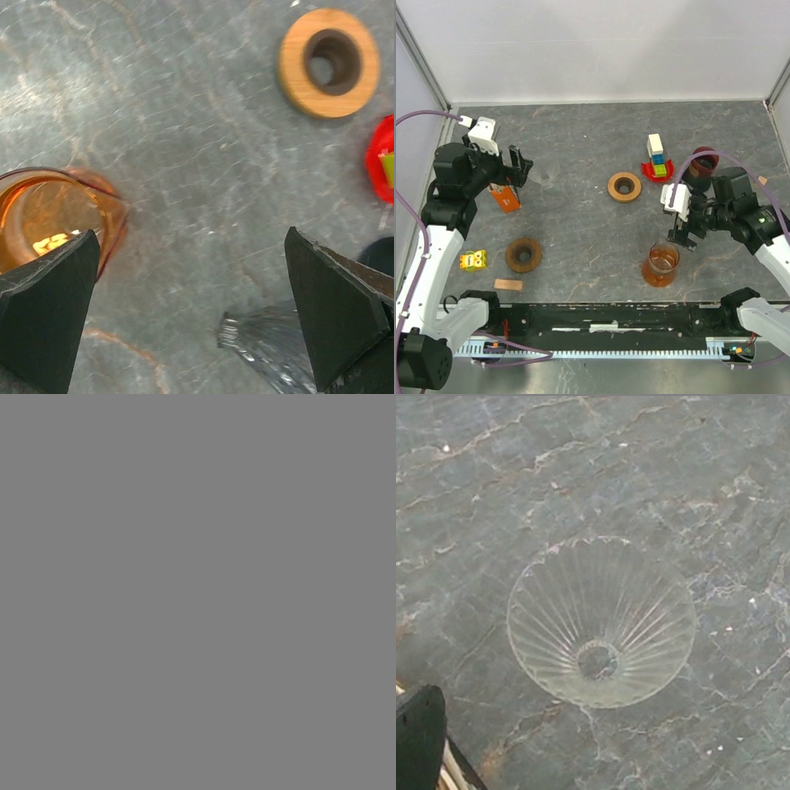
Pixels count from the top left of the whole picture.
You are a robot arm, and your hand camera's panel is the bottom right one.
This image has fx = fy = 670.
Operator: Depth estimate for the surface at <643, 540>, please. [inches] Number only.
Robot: 17.7
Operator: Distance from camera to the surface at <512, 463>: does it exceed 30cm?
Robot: Yes
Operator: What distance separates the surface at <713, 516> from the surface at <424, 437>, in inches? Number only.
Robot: 8.2
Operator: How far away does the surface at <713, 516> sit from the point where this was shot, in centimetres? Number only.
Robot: 45.8
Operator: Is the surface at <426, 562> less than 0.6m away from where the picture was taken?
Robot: Yes
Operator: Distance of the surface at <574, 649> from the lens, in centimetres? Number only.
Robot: 39.3
